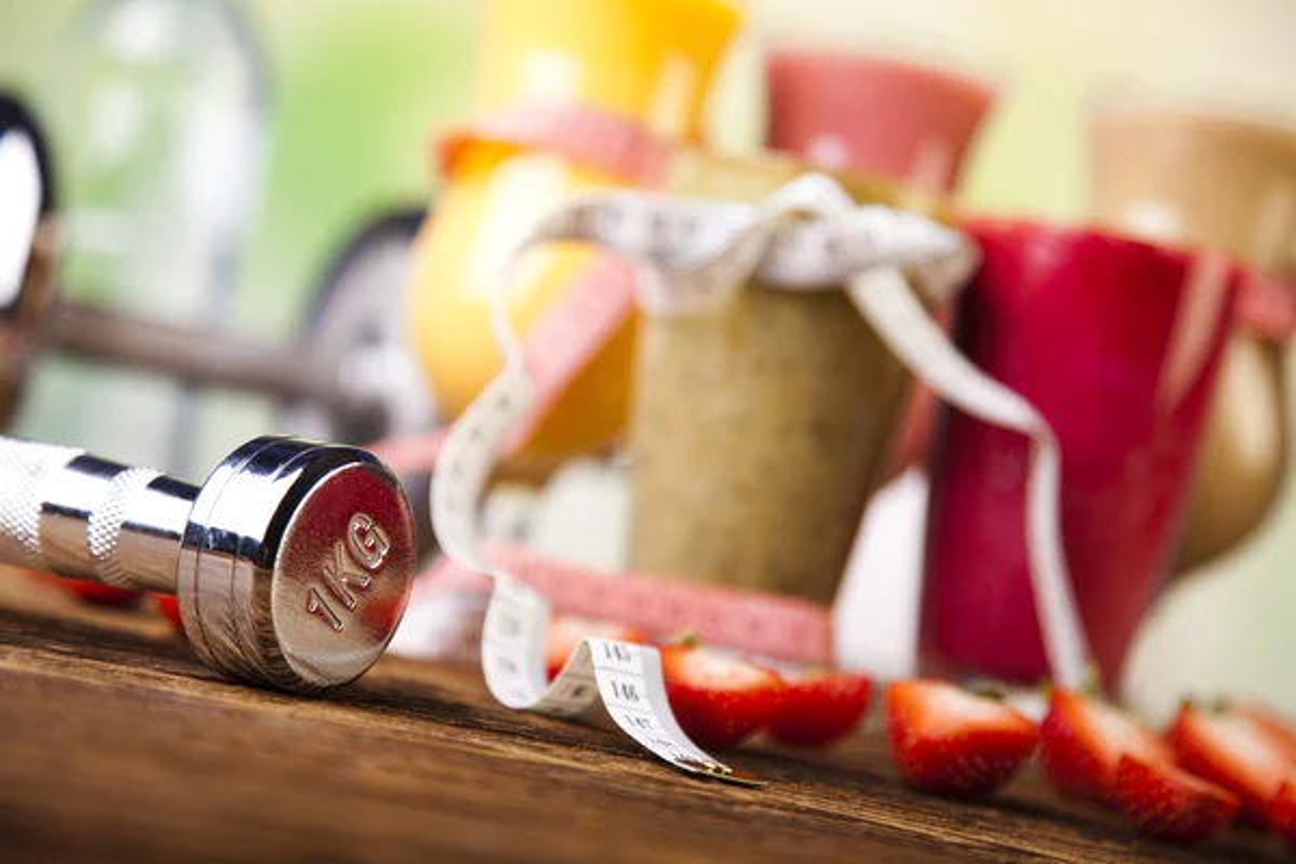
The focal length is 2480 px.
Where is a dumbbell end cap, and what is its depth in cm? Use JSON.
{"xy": [297, 564], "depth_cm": 48.6}
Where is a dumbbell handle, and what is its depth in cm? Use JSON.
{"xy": [191, 353], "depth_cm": 113.4}
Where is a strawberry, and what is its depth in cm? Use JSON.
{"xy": [955, 737], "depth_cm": 56.7}
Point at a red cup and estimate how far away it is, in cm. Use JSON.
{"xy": [1102, 420], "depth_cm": 77.5}
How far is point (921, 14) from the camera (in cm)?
151.5
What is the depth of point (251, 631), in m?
0.487
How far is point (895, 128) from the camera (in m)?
0.841
